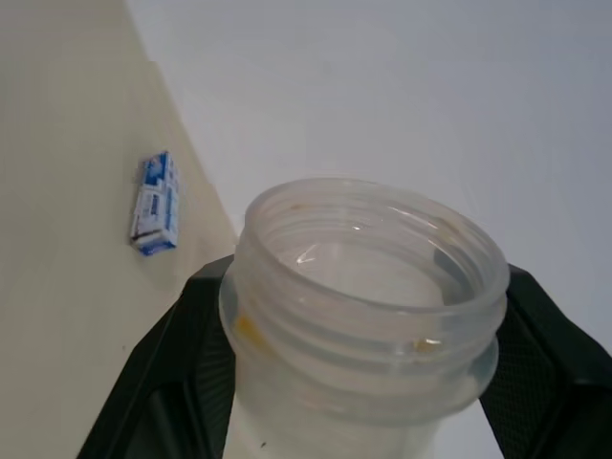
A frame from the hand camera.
Operator: Tell me the distance between point 600,356 and point 520,271. (in m) Digits only.
Robot: 0.020
Operator: distance camera point 212,340
(in m) Digits only.
Robot: 0.065
Operator: distance point 550,350 and point 212,340
(in m) Digits only.
Robot: 0.057
